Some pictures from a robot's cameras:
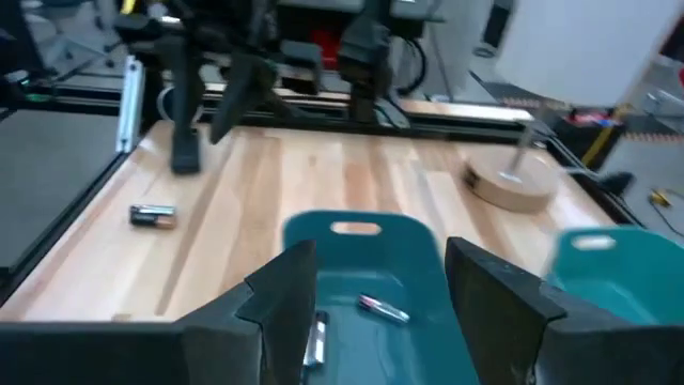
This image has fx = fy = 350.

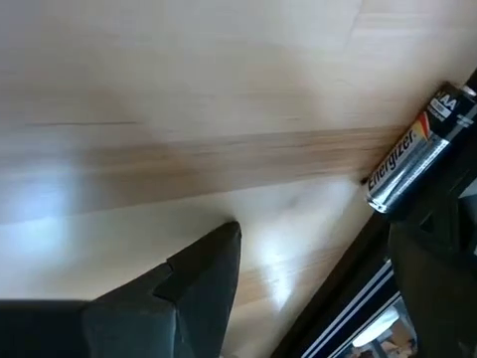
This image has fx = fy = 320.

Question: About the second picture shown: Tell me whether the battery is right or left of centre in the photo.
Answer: right

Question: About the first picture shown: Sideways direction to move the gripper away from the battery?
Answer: right

